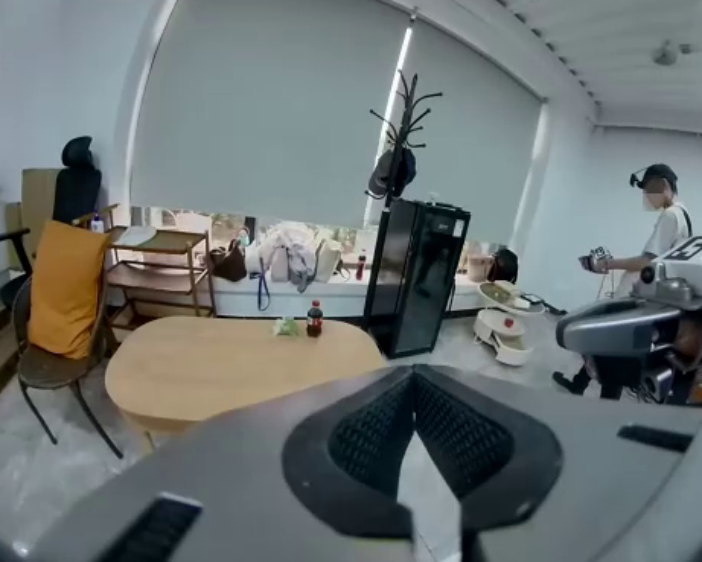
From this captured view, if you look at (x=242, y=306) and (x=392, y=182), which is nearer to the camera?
(x=392, y=182)

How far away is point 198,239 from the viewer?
3.952 ft

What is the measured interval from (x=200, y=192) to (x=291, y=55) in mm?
1116

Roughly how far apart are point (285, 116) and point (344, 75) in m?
0.514

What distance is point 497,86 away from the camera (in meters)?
1.391

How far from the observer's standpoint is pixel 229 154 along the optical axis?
4.513 ft

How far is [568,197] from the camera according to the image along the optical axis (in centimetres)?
187.7

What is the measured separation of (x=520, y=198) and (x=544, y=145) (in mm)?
685

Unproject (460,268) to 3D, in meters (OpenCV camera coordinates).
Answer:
(1.123, -0.107, 2.195)

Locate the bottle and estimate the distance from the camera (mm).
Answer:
(314, 322), 956 mm

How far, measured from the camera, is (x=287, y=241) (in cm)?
153.0

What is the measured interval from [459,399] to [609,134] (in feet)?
12.513

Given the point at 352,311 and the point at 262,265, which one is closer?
the point at 262,265

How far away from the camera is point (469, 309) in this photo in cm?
216.3

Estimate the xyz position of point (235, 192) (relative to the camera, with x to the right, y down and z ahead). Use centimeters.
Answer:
(-81.5, -57.6, 149.0)

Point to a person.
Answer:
[661, 221]

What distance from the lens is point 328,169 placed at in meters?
1.538

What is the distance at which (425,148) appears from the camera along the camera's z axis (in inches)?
61.06
